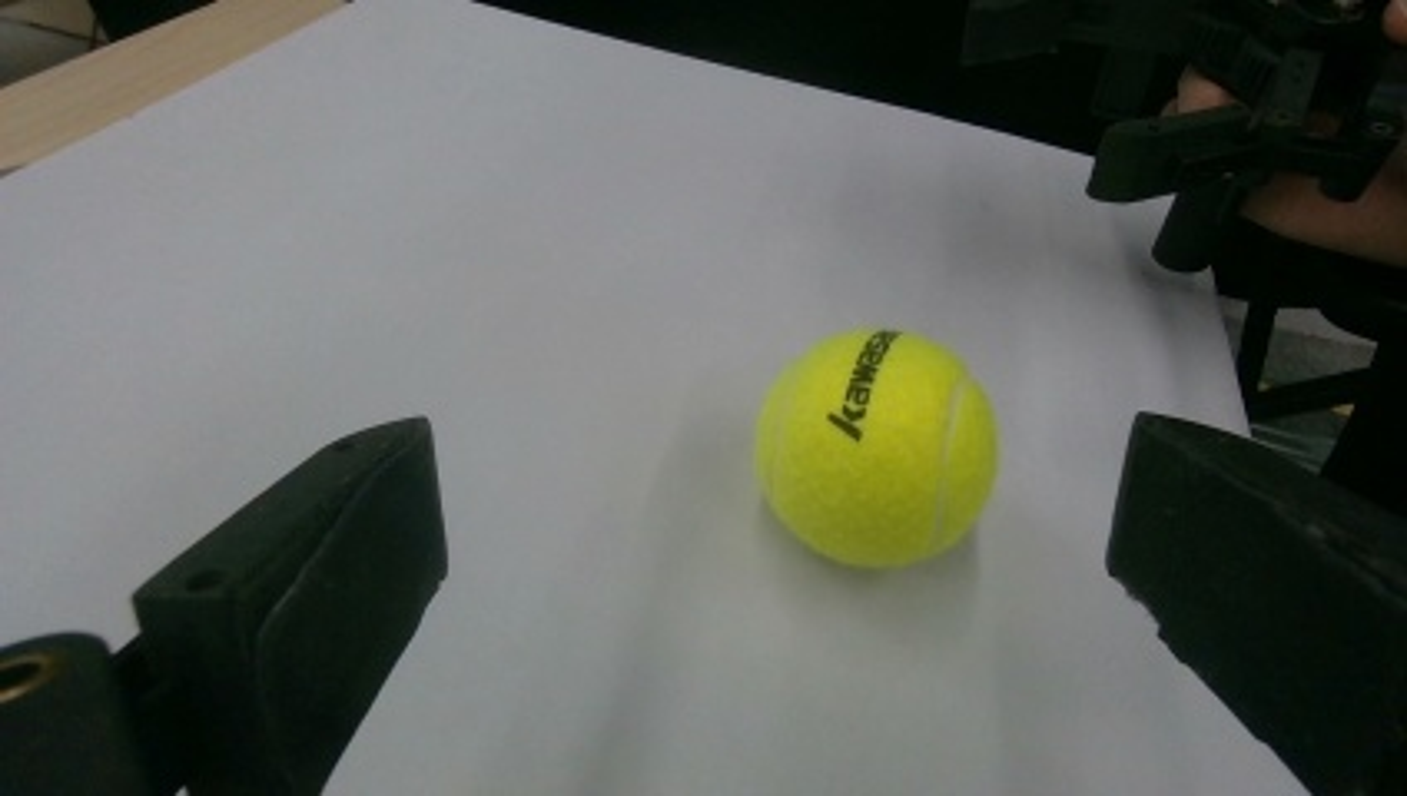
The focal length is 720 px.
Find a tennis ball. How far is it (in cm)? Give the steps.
Location: (877, 422)
Opposite edges: (758, 447), (997, 447)
Span in pixels = 997 - 758 = 239 px
Actual span ≈ 6.2 cm
Depth = focal length × actual span / span in pixels = 720 × 6.2 / 239 = 18.7 cm
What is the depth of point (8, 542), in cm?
19.0
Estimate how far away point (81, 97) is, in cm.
36.6
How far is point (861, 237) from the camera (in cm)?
33.1
